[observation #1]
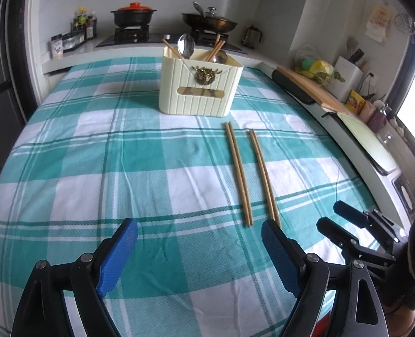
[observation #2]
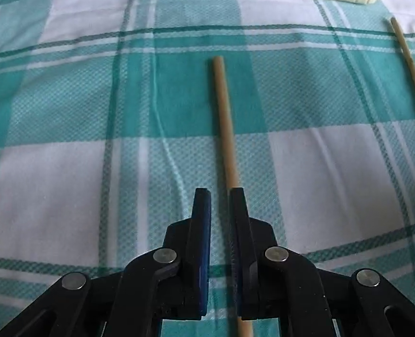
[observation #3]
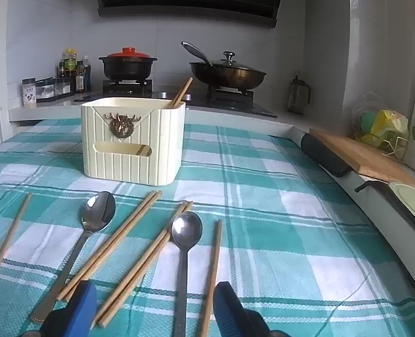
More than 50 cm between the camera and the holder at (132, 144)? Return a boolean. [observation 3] false
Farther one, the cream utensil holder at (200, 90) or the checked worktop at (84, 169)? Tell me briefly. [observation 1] The cream utensil holder, I'd say.
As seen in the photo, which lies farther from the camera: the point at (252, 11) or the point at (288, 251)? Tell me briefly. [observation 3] The point at (252, 11).
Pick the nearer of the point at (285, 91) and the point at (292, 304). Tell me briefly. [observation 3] The point at (292, 304), I think.
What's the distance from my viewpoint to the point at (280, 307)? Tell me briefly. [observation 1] The camera is 15.6 cm from the point at (280, 307).
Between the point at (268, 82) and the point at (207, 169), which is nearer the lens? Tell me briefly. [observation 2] The point at (207, 169) is the nearer one.
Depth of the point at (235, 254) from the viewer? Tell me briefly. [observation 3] It's roughly 28.5 cm from the lens.
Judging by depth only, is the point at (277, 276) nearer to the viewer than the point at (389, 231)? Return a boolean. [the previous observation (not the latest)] true
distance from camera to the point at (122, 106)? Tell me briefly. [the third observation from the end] It's 35.1 cm away.
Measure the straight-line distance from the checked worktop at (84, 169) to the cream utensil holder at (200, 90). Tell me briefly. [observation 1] approx 25.7 cm
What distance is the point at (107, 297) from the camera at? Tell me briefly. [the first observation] I'd say 13.1 cm.
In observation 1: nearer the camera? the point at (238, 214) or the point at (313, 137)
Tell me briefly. The point at (238, 214) is in front.
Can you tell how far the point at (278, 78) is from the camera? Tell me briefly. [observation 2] Depth: 19.7 cm.
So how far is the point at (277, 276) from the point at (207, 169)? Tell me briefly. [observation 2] Roughly 10.0 cm.
